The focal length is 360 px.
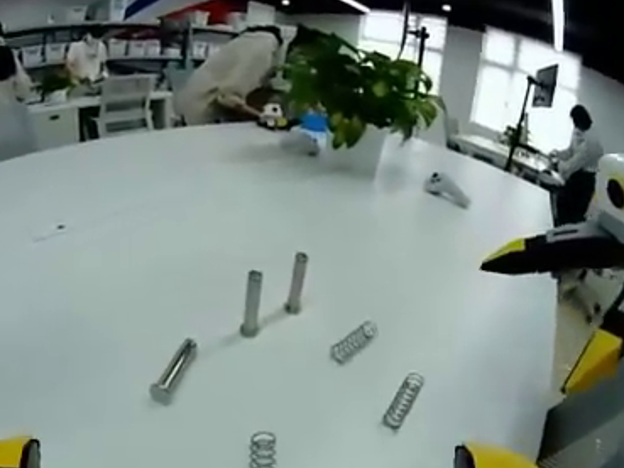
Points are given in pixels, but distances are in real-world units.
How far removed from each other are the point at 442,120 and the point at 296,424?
3.892 metres

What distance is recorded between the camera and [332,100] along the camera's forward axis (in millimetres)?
751

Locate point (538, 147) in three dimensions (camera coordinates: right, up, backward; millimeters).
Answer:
(2074, 841, -2711)

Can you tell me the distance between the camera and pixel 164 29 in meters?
3.661

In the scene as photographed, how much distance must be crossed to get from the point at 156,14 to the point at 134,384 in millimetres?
6607

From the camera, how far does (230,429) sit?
202mm

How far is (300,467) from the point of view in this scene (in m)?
0.186

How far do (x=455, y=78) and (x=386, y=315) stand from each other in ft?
19.605

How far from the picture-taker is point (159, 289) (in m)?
0.325

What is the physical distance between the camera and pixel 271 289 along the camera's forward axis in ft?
1.176

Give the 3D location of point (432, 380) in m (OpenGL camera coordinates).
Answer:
(0.107, -0.121, -0.275)

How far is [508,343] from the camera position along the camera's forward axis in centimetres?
34.1

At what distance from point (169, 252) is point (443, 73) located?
6098 millimetres

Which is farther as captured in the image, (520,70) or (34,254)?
(520,70)

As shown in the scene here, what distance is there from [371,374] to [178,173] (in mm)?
573

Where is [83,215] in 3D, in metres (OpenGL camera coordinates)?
(-0.334, 0.038, -0.452)

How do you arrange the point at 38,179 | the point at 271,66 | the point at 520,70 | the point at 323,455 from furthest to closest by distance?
the point at 520,70 > the point at 271,66 > the point at 38,179 > the point at 323,455

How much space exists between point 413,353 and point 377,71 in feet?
2.101

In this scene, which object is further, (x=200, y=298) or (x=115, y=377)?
(x=200, y=298)

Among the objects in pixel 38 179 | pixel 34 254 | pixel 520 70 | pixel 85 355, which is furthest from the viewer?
pixel 520 70

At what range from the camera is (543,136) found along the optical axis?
273.3 cm

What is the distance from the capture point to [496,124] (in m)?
4.941
